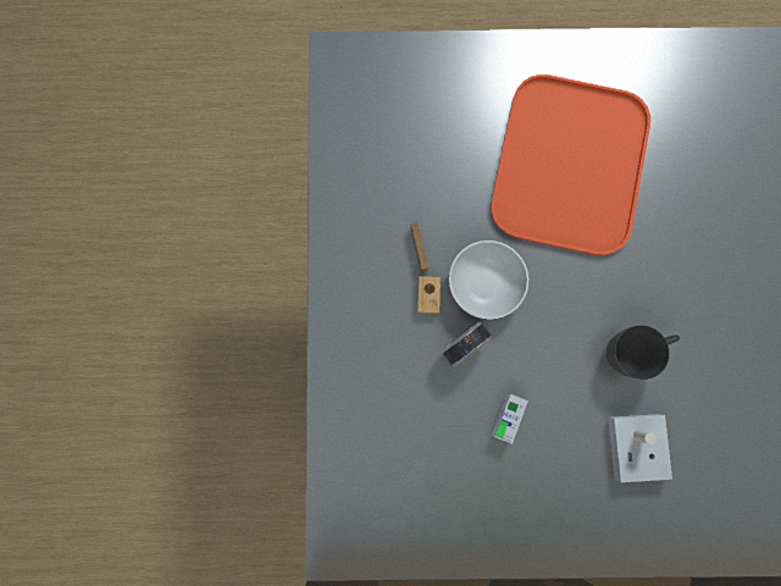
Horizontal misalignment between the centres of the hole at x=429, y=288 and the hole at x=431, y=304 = 0.027 meters
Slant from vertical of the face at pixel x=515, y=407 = 90°
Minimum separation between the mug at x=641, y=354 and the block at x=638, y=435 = 0.065 meters
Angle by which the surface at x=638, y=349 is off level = 1°
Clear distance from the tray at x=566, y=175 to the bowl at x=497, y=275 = 0.039 meters
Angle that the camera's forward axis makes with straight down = 7°
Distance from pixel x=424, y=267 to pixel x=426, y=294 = 0.047 meters
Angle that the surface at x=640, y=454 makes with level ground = 0°
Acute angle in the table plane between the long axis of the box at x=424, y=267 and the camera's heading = 11°
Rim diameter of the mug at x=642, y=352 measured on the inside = 0.087 meters
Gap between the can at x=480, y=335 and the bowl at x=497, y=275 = 0.007 meters
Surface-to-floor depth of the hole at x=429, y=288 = 0.017 meters
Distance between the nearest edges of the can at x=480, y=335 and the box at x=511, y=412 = 0.094 meters
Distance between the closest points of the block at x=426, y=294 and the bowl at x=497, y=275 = 0.020 meters
